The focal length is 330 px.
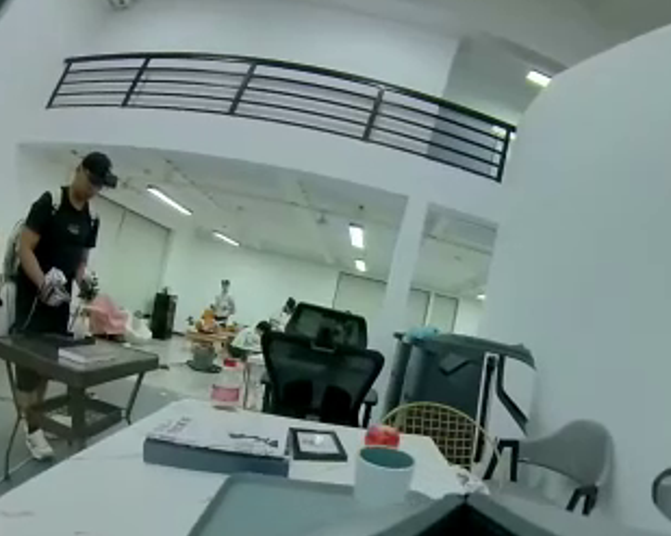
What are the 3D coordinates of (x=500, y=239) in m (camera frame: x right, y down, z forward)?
(1.525, -0.316, 2.873)

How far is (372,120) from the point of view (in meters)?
3.551

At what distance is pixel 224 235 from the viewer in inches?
265.90

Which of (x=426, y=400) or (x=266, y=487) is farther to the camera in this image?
(x=426, y=400)

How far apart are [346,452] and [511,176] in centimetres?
327.4

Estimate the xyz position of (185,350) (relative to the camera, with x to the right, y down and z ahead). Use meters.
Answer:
(-2.965, 1.482, 6.482)

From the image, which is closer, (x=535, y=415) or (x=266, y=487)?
(x=266, y=487)

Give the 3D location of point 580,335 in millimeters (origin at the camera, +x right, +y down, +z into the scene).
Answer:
(1219, 312, 1319)

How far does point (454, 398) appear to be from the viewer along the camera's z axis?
1.361 m

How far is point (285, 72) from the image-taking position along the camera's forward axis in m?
3.792

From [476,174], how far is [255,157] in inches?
88.07

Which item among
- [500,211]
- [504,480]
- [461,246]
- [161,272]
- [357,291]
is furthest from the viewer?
[161,272]

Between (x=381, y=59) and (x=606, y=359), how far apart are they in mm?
4031

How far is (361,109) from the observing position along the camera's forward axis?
3.573 metres

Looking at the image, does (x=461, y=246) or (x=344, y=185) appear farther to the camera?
(x=461, y=246)

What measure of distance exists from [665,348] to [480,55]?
4.505 metres

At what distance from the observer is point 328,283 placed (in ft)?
20.827

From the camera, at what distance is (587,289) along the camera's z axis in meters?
1.372

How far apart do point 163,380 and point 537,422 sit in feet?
14.691

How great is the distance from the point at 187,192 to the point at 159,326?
9.578 ft

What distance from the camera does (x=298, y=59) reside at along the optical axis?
12.595ft

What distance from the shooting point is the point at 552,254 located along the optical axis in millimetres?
1844

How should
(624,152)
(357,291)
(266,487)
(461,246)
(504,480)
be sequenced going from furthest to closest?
1. (357,291)
2. (461,246)
3. (624,152)
4. (504,480)
5. (266,487)
